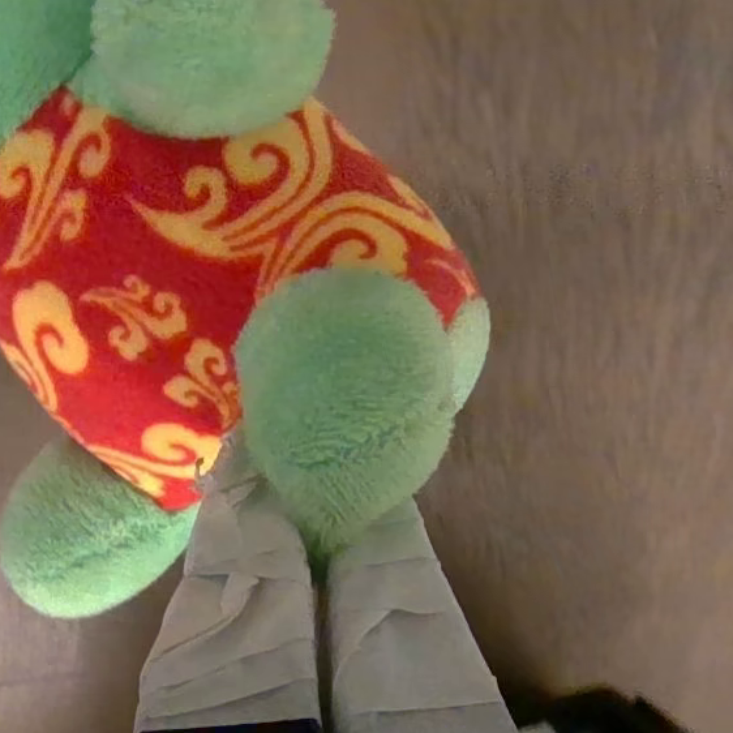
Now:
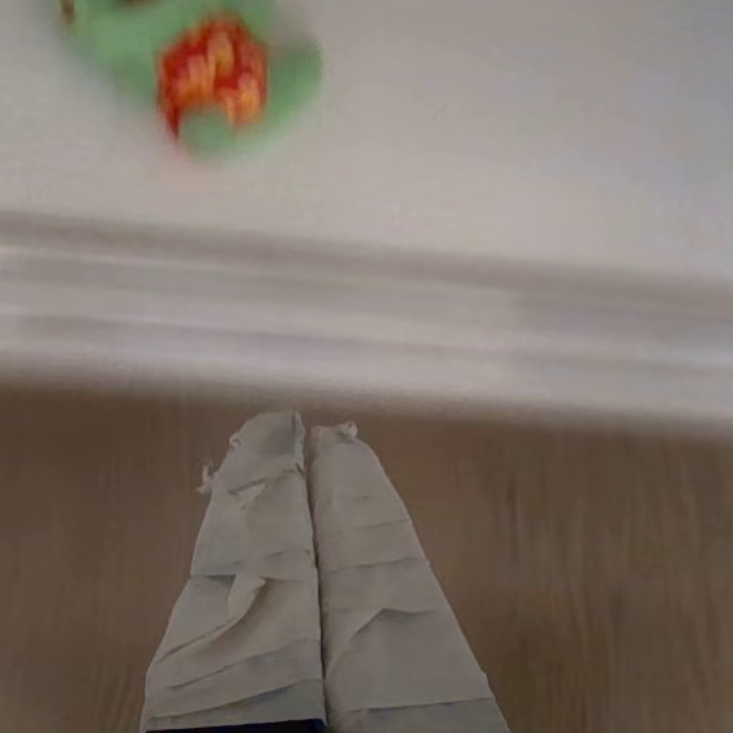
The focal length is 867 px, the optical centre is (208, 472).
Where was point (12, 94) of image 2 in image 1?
out of view
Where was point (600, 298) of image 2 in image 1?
out of view
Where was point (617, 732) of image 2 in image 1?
[541, 322]
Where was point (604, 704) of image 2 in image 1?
[531, 294]
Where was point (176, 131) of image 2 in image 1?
out of view
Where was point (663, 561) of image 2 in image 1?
[610, 128]
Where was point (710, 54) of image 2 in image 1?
out of view
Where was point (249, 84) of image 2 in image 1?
out of view
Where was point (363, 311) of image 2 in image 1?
out of view
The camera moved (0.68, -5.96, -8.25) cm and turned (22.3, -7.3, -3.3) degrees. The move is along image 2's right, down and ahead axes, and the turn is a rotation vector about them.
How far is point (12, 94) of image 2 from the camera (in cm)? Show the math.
Match in image 1: out of view, so can't triangulate
Estimated depth ≈ 59.7 cm
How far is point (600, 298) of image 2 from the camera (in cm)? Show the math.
Match in image 1: out of view, so can't triangulate
Estimated depth ≈ 67.0 cm
